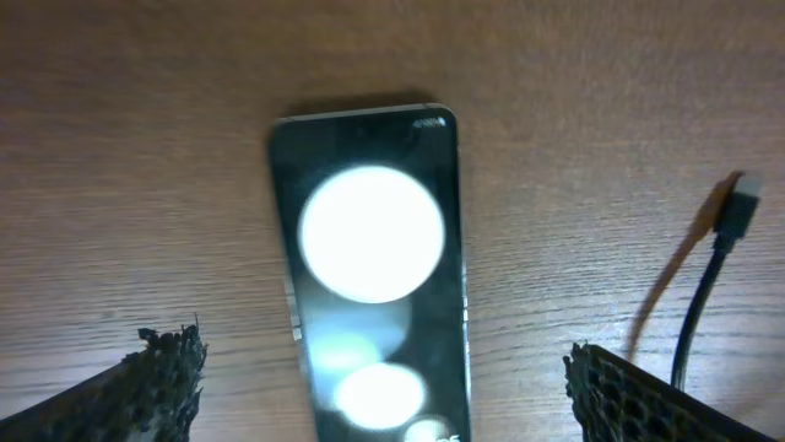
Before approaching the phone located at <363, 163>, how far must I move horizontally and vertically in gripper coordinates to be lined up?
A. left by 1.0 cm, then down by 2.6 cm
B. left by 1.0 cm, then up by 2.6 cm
B
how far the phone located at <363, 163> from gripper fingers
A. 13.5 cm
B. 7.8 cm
B
